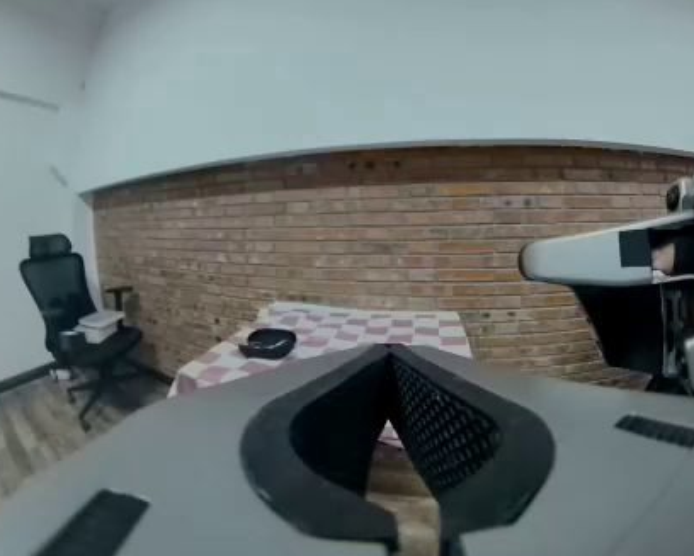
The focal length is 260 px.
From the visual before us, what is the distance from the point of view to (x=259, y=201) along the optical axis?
1.175 meters

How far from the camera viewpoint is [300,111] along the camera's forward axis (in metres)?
0.874

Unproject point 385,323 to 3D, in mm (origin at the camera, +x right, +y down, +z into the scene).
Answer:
(141, 175, 974)

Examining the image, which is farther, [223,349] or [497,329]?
[497,329]

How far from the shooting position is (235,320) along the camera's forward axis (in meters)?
1.390

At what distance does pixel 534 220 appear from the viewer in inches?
32.85

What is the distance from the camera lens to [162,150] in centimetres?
113.7

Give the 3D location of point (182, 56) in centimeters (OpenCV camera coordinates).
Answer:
(-96.6, -113.0, 98.1)

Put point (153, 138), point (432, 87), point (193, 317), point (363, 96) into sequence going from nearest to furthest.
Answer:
1. point (432, 87)
2. point (363, 96)
3. point (153, 138)
4. point (193, 317)

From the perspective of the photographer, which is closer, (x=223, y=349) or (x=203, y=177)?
(x=223, y=349)

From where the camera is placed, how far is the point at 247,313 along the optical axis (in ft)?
4.432

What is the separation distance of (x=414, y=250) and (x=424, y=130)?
0.476m

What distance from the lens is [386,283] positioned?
1.082 meters

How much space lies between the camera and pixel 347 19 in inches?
28.04

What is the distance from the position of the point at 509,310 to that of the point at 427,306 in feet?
1.127

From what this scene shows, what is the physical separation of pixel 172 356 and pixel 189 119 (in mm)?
1514

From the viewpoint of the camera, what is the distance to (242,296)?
1334 mm

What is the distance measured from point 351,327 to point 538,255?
2.840 feet

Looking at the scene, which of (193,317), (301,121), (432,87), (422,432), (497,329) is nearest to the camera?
(422,432)

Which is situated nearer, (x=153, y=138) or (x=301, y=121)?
(x=301, y=121)

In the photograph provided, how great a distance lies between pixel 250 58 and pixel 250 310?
121.8cm

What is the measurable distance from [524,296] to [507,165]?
54.5 cm

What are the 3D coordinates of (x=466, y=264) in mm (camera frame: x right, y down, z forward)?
(476, -41, 961)
